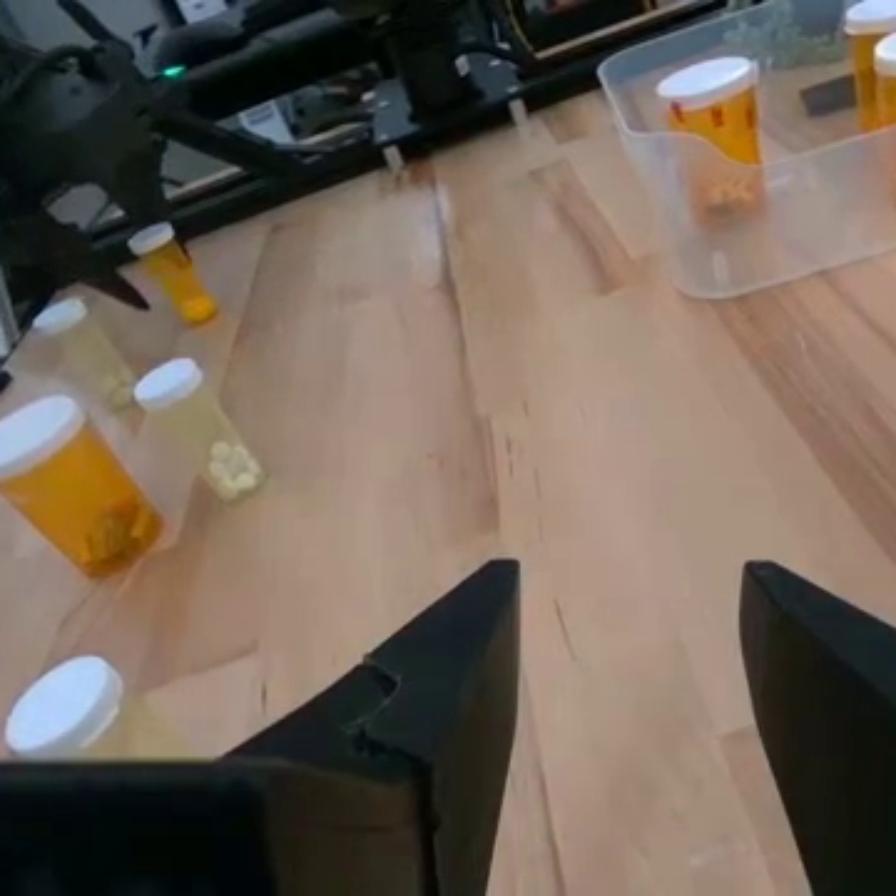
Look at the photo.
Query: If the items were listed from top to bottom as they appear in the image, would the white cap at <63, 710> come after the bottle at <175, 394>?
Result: yes
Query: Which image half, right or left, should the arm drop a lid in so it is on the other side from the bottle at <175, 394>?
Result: right
